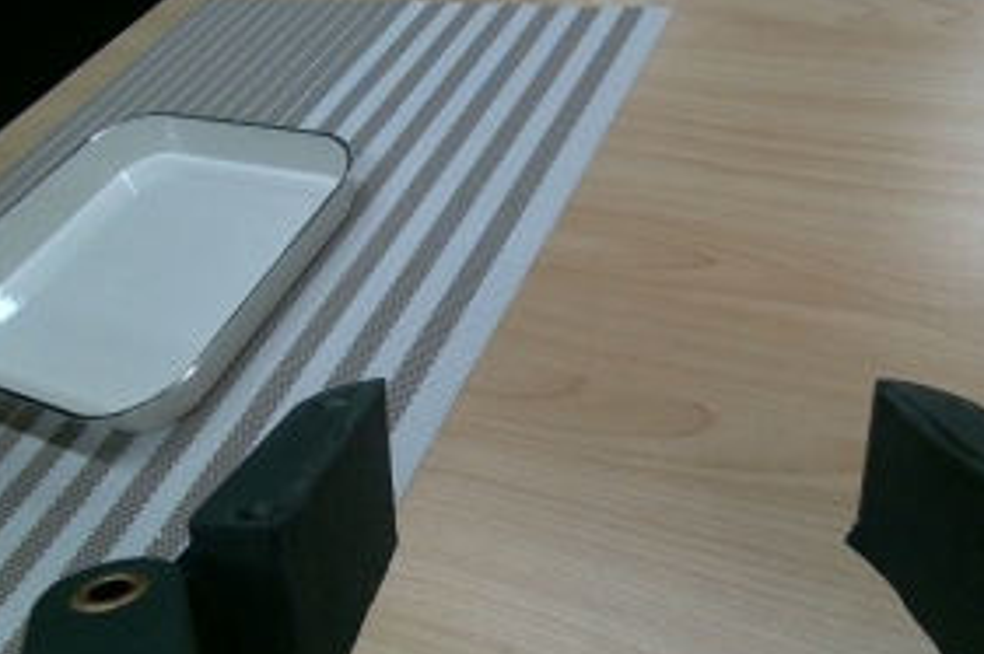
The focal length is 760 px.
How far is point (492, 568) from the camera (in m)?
0.209
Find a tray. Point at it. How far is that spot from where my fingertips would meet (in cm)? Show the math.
Where the fingertips would meet: at (626, 428), depth ≈ 11.2 cm
Tray: at (134, 264), depth ≈ 31.8 cm
Ahead = object depth - fingertip depth = 31.8 - 11.2 = 20.6 cm
Right of the fingertips ≈ -19.0 cm
Down from the fingertips ≈ -5.7 cm
Straight-line distance = sqrt(ahead^2 + right^2 + down^2) = sqrt(20.6^2 + (-19.0)^2 + (-5.7)^2) = 28.6 cm
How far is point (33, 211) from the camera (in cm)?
33.0
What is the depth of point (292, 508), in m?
0.069
